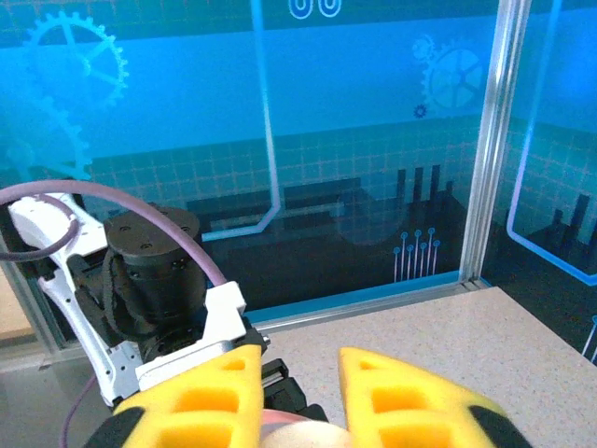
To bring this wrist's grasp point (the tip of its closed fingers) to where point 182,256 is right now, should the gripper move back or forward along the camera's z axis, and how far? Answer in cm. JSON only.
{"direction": "forward", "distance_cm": 12.7}

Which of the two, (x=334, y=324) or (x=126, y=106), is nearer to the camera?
(x=126, y=106)

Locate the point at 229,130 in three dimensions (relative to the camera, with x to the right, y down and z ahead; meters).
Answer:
(-0.137, -0.189, 0.708)

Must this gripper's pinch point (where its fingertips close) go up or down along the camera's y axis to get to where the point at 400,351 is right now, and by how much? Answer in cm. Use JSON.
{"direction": "down", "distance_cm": 21.4}

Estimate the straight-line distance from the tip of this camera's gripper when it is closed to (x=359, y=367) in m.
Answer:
0.02

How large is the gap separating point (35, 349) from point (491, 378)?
0.94 meters

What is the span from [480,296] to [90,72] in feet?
3.07

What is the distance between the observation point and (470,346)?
0.73 metres

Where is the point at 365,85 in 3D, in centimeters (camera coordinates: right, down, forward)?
(13.0, -28.4, 72.7)

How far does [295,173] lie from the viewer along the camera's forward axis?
773 millimetres

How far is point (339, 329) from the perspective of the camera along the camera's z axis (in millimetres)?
802

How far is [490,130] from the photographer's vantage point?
31.79 inches

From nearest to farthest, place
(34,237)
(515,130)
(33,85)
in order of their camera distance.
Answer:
(34,237)
(33,85)
(515,130)

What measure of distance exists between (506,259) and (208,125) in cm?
73.5

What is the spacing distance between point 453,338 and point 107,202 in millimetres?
740

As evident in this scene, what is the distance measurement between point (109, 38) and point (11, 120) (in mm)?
222

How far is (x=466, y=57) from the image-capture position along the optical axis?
74.5 cm

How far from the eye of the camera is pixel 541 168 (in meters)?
0.73

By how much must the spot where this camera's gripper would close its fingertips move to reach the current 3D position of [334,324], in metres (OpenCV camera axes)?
(0.076, 0.181, 0.723)

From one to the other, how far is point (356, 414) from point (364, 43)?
74.4 centimetres

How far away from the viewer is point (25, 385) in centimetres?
71.3

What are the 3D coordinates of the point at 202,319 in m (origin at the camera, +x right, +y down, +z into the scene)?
(-0.070, 0.066, 0.261)

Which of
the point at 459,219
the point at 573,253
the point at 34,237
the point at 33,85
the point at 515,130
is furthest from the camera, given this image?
the point at 459,219

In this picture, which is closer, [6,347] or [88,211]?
[88,211]

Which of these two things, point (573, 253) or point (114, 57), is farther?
point (573, 253)

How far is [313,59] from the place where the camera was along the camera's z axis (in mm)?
687

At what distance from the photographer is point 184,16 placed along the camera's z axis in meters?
0.61
